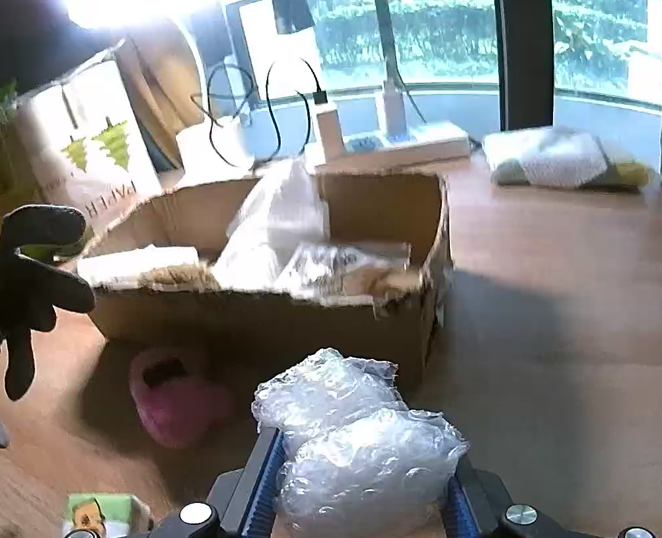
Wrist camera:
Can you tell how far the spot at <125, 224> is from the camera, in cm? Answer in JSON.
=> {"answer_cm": 32.2}
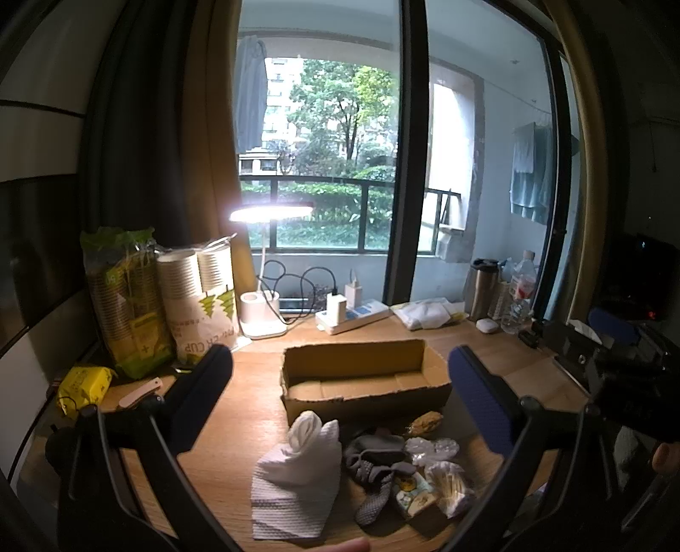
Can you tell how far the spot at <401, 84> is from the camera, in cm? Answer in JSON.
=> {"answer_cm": 62.9}
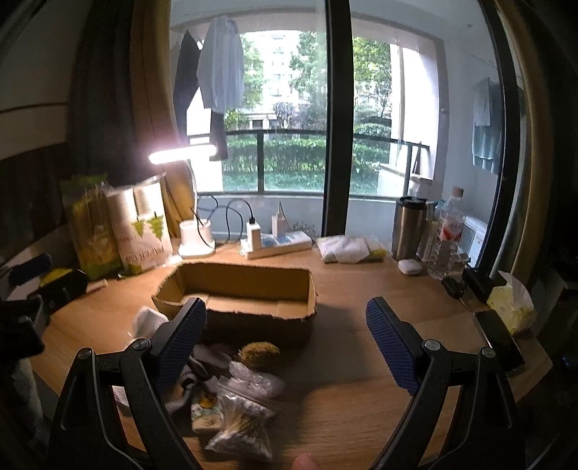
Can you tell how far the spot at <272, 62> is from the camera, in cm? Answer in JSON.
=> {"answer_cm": 61.0}
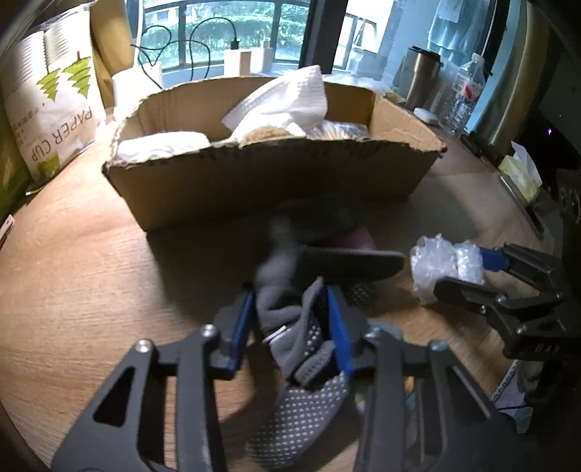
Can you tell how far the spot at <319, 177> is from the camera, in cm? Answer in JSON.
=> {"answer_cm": 14.0}
